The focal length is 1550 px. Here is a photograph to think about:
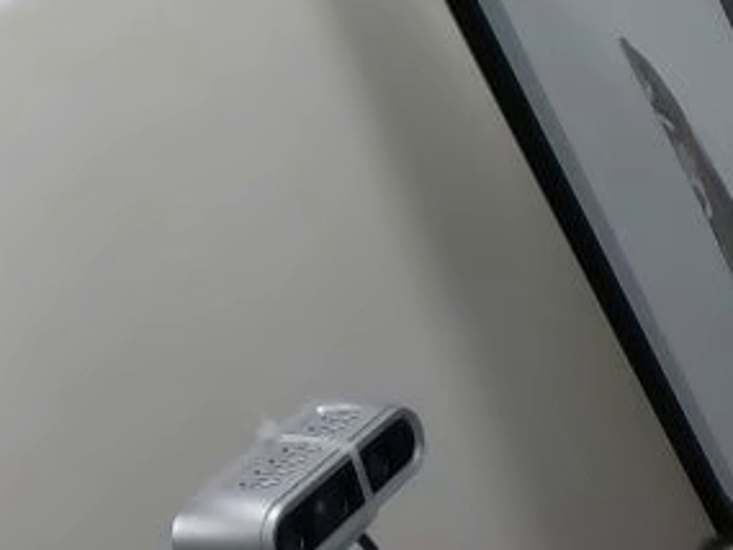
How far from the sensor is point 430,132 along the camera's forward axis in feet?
3.710

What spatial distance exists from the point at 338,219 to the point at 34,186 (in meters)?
0.218

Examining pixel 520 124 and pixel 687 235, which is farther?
pixel 520 124

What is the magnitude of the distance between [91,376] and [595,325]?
371 millimetres

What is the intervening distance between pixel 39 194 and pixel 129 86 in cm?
10.1

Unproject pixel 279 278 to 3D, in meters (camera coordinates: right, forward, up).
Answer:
(-0.064, 1.144, -0.003)

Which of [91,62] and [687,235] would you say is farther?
[91,62]

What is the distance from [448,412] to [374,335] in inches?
3.18

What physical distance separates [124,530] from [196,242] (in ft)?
0.717

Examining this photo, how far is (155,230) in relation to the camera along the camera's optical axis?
1139 millimetres

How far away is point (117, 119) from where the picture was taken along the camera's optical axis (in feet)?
3.707

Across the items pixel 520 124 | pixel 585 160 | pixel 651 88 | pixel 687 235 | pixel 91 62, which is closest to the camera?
pixel 651 88

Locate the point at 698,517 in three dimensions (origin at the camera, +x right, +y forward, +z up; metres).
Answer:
(0.251, 1.172, -0.184)

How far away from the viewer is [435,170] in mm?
1135

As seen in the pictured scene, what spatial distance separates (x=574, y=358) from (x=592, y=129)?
38.3cm

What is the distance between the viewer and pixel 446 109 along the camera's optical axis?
112.8 centimetres

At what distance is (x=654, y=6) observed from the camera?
1.746ft

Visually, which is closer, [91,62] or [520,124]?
[520,124]

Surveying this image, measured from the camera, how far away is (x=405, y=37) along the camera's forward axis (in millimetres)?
1121

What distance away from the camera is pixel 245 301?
114.6cm

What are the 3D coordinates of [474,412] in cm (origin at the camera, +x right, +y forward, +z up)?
(8.1, 115.9, -10.3)

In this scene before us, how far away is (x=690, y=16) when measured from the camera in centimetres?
49.2

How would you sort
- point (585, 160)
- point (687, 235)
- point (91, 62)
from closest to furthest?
point (687, 235) < point (585, 160) < point (91, 62)
